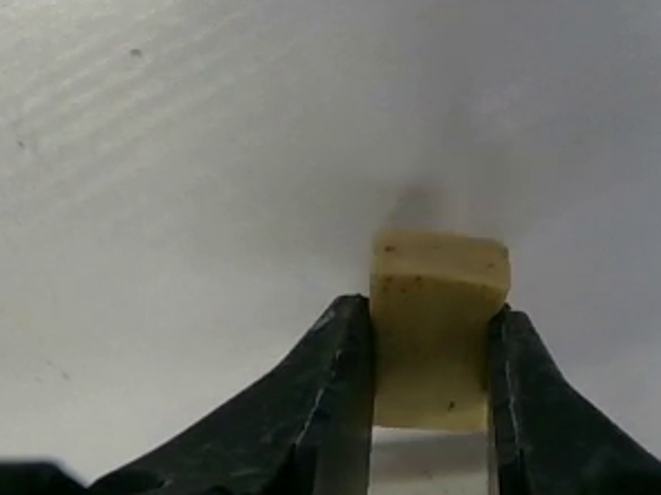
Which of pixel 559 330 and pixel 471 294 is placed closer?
pixel 471 294

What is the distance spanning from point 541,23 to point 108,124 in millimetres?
70

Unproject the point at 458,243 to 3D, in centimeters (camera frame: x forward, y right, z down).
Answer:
(14.7, 2.2, -0.1)

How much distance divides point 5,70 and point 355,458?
0.090 meters

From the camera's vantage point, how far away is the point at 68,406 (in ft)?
0.576

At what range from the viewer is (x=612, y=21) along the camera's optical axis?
0.134 m

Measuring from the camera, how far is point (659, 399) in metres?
0.174

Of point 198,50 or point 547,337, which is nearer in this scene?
point 198,50

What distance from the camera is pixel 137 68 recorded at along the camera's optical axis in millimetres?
141

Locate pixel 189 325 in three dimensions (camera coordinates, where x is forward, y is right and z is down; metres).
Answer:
(0.165, -0.025, 0.014)

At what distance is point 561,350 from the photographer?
168mm

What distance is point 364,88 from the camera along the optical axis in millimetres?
141

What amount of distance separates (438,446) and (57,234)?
0.092 m

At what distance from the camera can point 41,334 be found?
16.7cm

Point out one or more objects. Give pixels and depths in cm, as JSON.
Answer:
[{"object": "tan eraser block", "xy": [440, 287], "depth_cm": 13.7}]

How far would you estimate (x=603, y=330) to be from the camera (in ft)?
0.542

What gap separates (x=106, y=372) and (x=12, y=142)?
1.86 inches

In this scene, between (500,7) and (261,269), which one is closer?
(500,7)
